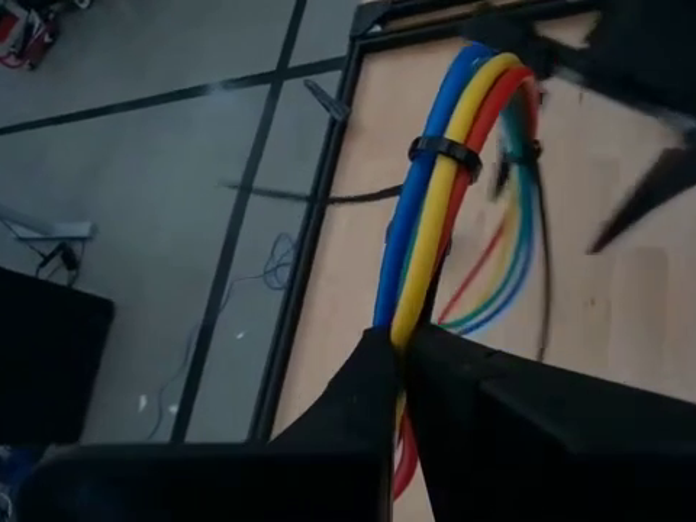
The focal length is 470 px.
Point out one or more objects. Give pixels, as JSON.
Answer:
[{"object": "cables", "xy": [437, 203]}]

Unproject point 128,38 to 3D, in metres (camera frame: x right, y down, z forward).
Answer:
(-1.342, -1.361, 2.894)

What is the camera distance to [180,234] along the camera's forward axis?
2035 millimetres

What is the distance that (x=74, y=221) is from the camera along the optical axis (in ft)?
8.055

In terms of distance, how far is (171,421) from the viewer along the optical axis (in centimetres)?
170.7

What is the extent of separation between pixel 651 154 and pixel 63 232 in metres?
2.619

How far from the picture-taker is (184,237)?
79.57 inches

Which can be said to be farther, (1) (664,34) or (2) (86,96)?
(2) (86,96)

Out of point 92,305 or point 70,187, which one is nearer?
point 92,305

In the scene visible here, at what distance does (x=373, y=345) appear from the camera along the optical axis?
86 millimetres

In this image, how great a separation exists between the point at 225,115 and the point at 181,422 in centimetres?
134.9

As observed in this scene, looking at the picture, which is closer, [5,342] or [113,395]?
[5,342]

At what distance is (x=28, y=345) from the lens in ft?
5.622

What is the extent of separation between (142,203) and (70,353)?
74.9 centimetres

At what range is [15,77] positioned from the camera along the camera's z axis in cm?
352.3

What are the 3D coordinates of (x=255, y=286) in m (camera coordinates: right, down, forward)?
(-0.338, 0.094, 1.742)

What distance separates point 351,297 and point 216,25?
2413 mm

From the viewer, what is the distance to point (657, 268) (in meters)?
0.417
